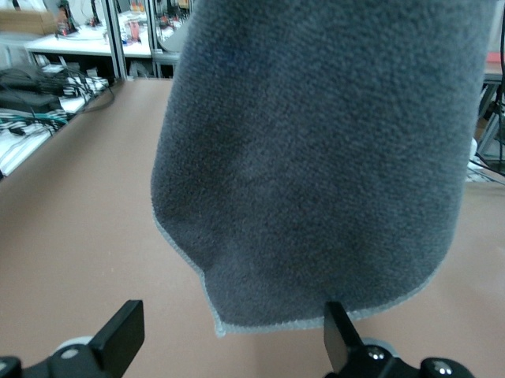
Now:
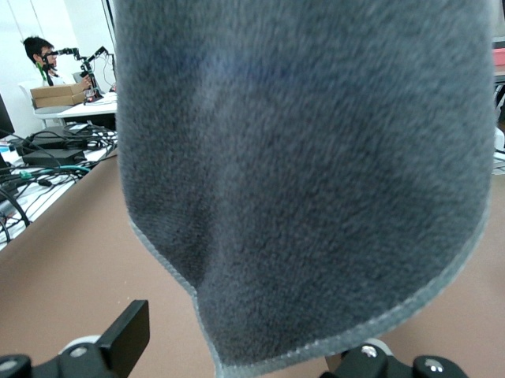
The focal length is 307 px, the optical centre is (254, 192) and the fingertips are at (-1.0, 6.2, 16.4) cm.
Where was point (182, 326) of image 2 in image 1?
[172, 291]
